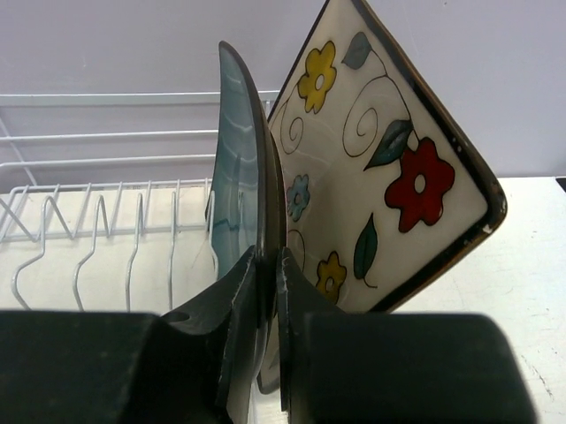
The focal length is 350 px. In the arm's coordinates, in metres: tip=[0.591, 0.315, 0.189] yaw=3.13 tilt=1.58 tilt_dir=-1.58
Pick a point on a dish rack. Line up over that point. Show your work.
Dish rack: pixel (99, 238)
Spot straight below the gripper: (268, 255)
Gap right in the image ≈ -0.160 m
Gap up in the image ≈ 0.108 m
Image right, in the arm's axes = (cos(yaw), sin(yaw)) = (cos(3.13), sin(3.13)) = (-1.000, 0.012)
Image up, in the arm's axes = (-sin(yaw), cos(yaw)) = (-0.012, -1.000)
Move = gap right × image right + gap up × image up = -0.160 × (-1.000, 0.012) + 0.108 × (-0.012, -1.000) = (0.159, -0.110) m
New position = tip + move = (0.591, 0.315) + (0.159, -0.110) = (0.750, 0.205) m
Length of the move = √(0.159² + (-0.110)²) = 0.193 m
Lined up to begin with (within 0.02 m)? 0.193 ≥ 0.02, so no
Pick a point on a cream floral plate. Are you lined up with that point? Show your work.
Cream floral plate: pixel (393, 194)
Spot straight below the gripper: (268, 255)
Gap right in the image ≈ 0.056 m
Gap up in the image ≈ 0.027 m
Image right, in the arm's axes = (cos(yaw), sin(yaw)) = (cos(3.13), sin(3.13)) = (-1.000, 0.012)
Image up, in the arm's axes = (-sin(yaw), cos(yaw)) = (-0.012, -1.000)
Move = gap right × image right + gap up × image up = 0.056 × (-1.000, 0.012) + 0.027 × (-0.012, -1.000) = (-0.056, -0.026) m
New position = tip + move = (0.591, 0.315) + (-0.056, -0.026) = (0.535, 0.289) m
Length of the move = √((-0.056)² + (-0.026)²) = 0.062 m
Lined up (within 0.02 m)? 0.062 ≥ 0.02, so no
